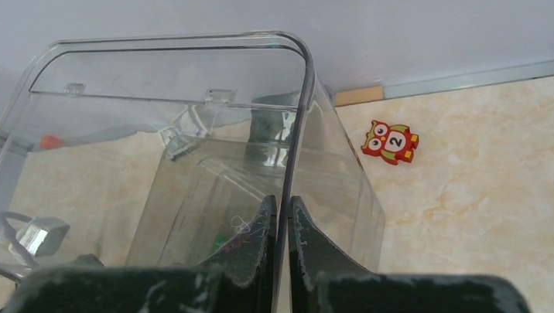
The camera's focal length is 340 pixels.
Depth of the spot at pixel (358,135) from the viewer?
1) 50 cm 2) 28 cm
1

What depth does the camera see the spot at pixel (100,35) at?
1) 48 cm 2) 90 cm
1

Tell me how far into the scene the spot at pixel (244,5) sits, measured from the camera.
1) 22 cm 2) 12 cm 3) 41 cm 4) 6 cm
3

